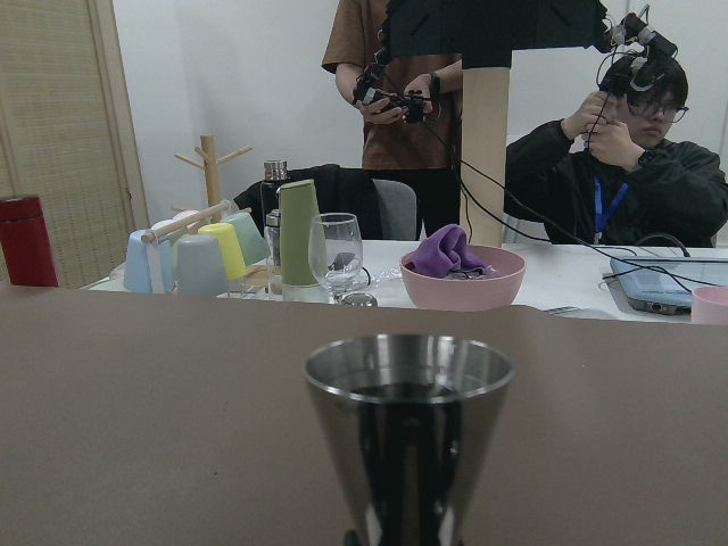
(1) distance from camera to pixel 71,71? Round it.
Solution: 169 centimetres
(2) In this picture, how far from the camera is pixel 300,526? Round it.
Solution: 32 centimetres
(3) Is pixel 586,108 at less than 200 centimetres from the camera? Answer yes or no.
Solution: yes
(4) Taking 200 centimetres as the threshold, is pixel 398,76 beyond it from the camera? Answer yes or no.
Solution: no
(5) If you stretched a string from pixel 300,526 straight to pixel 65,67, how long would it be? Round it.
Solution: 181 centimetres
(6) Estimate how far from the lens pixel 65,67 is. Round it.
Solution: 167 centimetres
